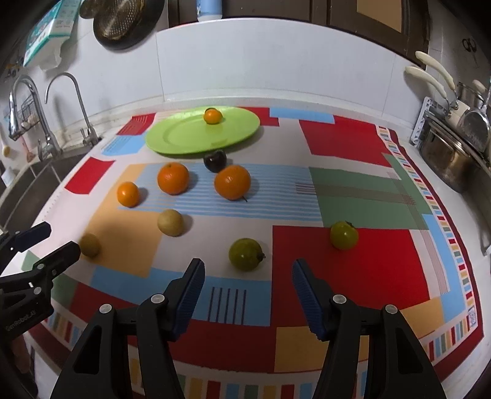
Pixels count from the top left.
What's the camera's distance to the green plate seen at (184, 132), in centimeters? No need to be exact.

Roughly 33 cm.

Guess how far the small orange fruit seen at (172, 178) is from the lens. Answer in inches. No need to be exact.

Roughly 8 in.

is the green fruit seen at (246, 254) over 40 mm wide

No.

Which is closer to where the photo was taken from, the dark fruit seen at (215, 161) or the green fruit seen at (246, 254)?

The green fruit.

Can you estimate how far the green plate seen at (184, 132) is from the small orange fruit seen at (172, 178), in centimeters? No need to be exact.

Roughly 18 cm.

